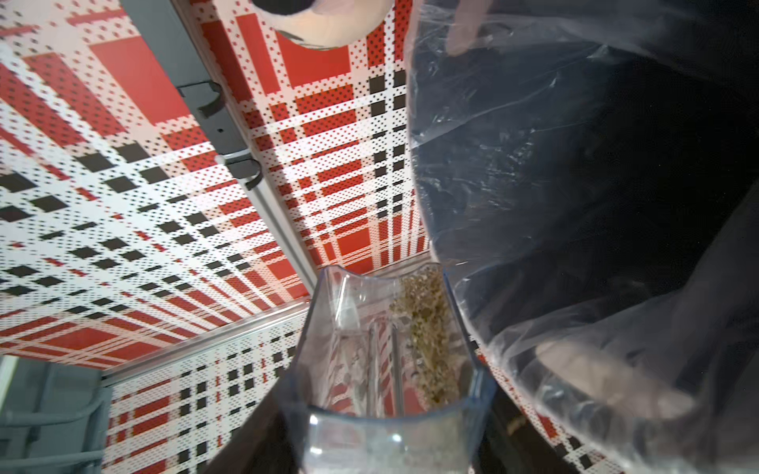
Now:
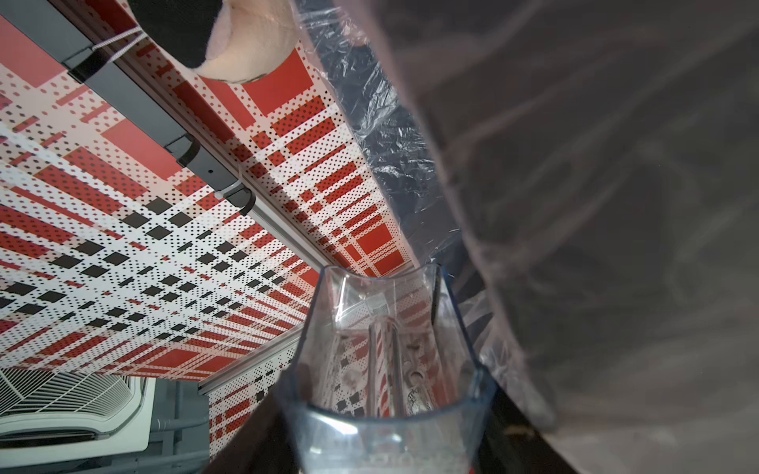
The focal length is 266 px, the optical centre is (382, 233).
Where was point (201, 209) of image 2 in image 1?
[184, 169]
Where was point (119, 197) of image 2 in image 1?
[84, 129]
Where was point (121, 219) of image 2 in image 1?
[76, 157]
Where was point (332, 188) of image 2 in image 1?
[332, 181]
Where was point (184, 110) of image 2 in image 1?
[208, 53]
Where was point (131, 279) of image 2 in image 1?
[61, 233]
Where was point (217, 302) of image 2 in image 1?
[163, 279]
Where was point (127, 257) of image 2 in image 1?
[65, 205]
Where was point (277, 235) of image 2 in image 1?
[265, 218]
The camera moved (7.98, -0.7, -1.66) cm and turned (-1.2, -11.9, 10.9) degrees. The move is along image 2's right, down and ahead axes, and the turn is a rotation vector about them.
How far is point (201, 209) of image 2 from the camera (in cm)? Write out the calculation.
Same point in image 1: (184, 169)
Lens distortion: small
With the camera's turn undone = (184, 169) rotated by (1.2, 11.9, -10.9) degrees = (251, 200)
Shift in x = 251 − 201 = 50 px
Pixels from centre = 251 − 382 = -131 px
Depth = (focal length × move right − pixels from centre × move ahead) / shift = (266 × 7.98 − (-131) × (-1.66)) / 50 = (2122.68 − 217.46) / 50 = 1905.22 / 50 = 38.1 cm
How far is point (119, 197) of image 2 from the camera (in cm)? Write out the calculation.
Same point in image 1: (84, 129)
Lens distortion: small
With the camera's turn undone = (84, 129) rotated by (1.2, 11.9, -10.9) degrees = (174, 185)
Shift in x = 174 − 119 = 55 px
Pixels from centre = 174 − 382 = -208 px
Depth = (focal length × move right − pixels from centre × move ahead) / shift = (266 × 7.98 − (-208) × (-1.66)) / 55 = (2122.68 − 345.28) / 55 = 1777.4 / 55 = 32.3 cm
